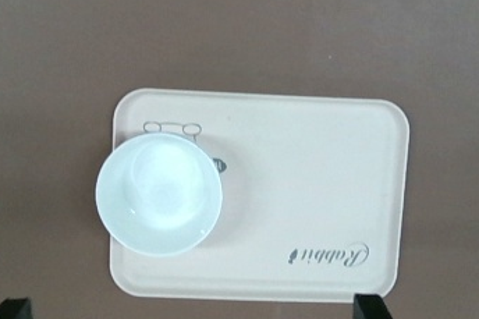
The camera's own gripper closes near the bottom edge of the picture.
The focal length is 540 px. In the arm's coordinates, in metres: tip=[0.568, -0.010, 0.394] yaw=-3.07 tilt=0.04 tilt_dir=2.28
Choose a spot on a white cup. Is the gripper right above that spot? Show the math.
White cup: pixel (159, 187)
Going straight down, the gripper lands at: (211, 117)
Error right in the image ~ -0.055 m
Error up in the image ~ -0.068 m
Image right, in the arm's axes = (cos(yaw), sin(yaw)) = (cos(-3.07), sin(-3.07)) = (-0.997, -0.072)
Image up, in the arm's axes = (-sin(yaw), cos(yaw)) = (0.072, -0.997)
Move = error right * image right + error up * image up = -0.055 * (-0.997, -0.072) + (-0.068) * (0.072, -0.997) = (0.050, 0.072) m
Target = tip + move = (0.568, -0.010) + (0.050, 0.072) = (0.618, 0.062) m
Length of the move = sqrt(0.050**2 + 0.072**2) = 0.088 m
Lined up (within 0.02 m)? 0.088 >= 0.02, so no
